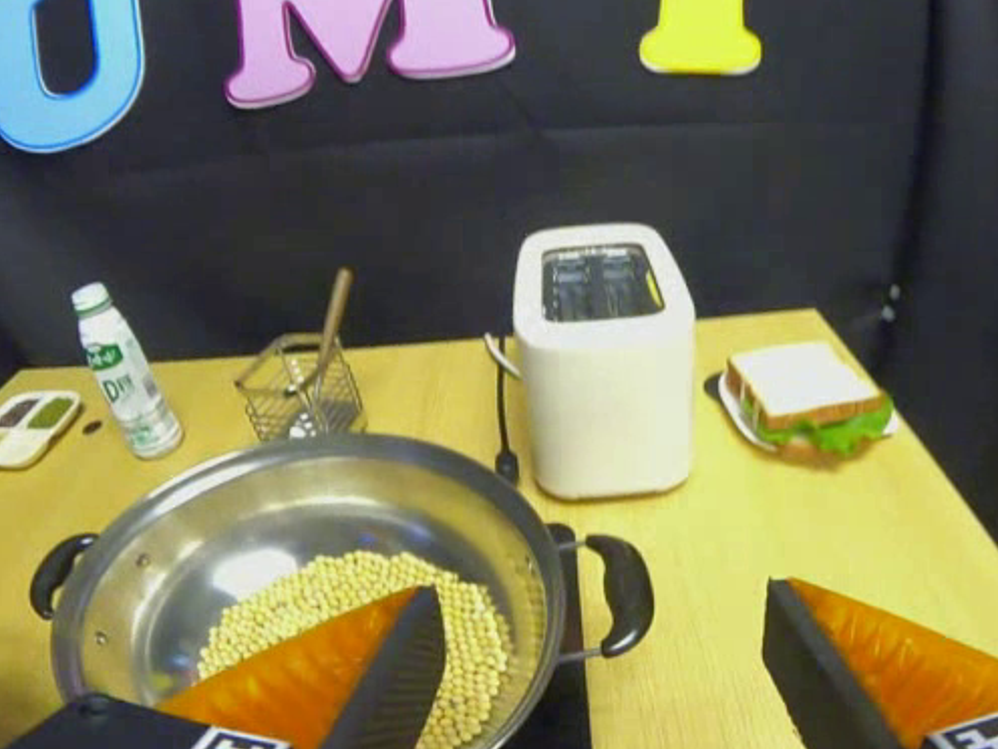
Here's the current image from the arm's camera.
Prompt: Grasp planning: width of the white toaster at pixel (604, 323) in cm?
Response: 12.1

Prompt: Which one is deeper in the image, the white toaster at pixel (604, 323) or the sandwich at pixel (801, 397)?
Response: sandwich

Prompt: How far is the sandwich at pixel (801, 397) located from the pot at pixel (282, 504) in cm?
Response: 40.4

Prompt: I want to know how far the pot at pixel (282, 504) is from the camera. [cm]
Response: 37.7

